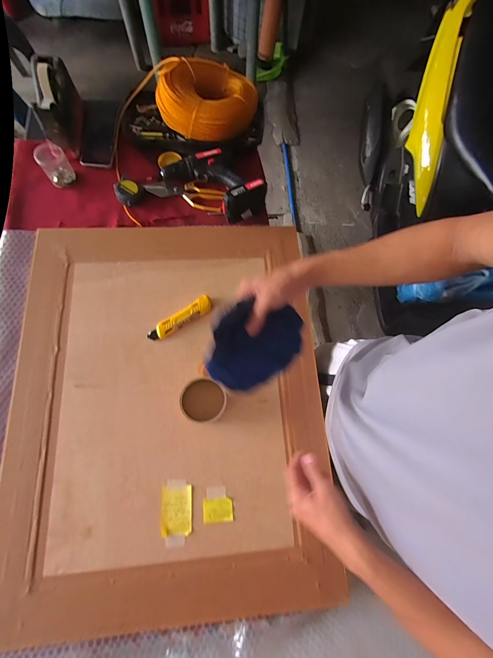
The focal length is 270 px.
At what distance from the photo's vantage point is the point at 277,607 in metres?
0.45

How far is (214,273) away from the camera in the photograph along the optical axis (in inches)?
23.98

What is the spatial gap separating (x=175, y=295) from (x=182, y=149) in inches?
16.31

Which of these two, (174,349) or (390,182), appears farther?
(390,182)

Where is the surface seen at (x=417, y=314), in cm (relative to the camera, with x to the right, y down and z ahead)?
(67.3, -5.5, 108.8)

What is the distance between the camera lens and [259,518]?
0.48 metres

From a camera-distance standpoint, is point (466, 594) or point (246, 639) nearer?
point (466, 594)

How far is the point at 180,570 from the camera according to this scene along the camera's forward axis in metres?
0.45

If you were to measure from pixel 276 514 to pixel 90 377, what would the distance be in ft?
1.41

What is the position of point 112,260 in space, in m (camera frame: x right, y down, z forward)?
(-0.300, -0.152, 0.608)

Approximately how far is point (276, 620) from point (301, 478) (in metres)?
0.29

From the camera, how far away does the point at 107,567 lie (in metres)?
0.44

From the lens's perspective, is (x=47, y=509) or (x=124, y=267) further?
(x=124, y=267)

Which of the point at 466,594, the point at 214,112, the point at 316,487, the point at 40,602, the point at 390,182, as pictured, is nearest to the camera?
the point at 466,594

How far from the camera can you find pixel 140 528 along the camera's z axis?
46.0cm

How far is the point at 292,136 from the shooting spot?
1820 millimetres

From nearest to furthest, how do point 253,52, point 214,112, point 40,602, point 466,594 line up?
1. point 466,594
2. point 40,602
3. point 214,112
4. point 253,52

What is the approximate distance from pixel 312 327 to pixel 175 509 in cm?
109.0

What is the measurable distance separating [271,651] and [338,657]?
0.11 metres

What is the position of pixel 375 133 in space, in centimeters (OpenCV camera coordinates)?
(61.2, -92.8, 132.0)

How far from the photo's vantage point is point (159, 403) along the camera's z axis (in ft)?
1.74

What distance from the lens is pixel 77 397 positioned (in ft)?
1.69

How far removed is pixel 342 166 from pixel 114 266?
1760 millimetres
